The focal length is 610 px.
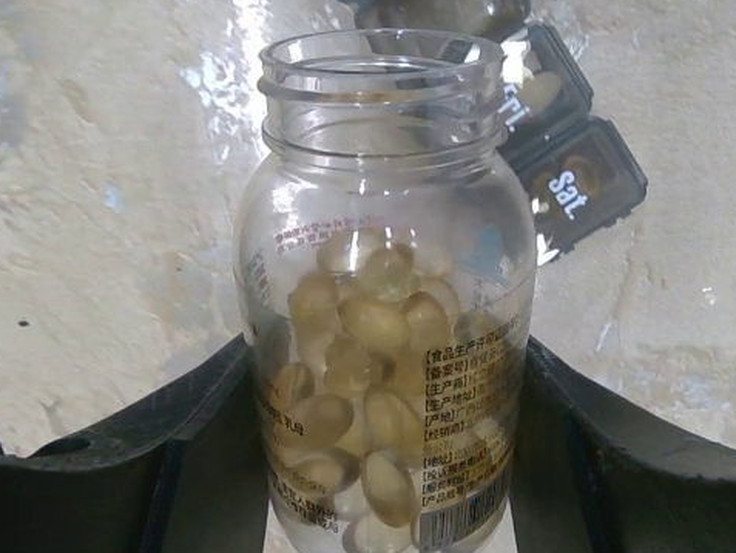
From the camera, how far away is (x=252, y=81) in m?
0.178

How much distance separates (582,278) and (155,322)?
0.474ft

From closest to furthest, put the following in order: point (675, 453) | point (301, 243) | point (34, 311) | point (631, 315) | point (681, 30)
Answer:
point (675, 453)
point (301, 243)
point (681, 30)
point (631, 315)
point (34, 311)

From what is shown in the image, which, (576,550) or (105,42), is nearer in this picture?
(576,550)

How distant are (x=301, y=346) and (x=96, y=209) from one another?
132 mm

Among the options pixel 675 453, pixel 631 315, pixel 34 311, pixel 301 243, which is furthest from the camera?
pixel 34 311

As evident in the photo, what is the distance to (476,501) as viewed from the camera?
11.1cm

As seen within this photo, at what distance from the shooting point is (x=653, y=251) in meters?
0.186

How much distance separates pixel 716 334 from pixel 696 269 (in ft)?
0.083

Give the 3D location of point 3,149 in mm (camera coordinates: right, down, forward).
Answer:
(-115, -40, 194)

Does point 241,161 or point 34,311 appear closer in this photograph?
point 241,161

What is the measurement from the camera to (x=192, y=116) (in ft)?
0.604

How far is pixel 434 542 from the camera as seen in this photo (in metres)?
0.111

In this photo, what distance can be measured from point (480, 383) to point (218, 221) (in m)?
0.122

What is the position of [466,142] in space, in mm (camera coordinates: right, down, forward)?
(14, -19, 85)

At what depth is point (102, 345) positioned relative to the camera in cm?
21.8

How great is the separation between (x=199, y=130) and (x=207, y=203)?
0.023 meters

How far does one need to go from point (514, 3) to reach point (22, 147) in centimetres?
15.5

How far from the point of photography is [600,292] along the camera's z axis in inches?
7.59

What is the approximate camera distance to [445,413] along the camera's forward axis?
0.099 metres

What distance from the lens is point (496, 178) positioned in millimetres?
94

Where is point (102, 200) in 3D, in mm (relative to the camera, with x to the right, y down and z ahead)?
(-85, -25, 197)

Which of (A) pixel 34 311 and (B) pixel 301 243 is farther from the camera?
(A) pixel 34 311
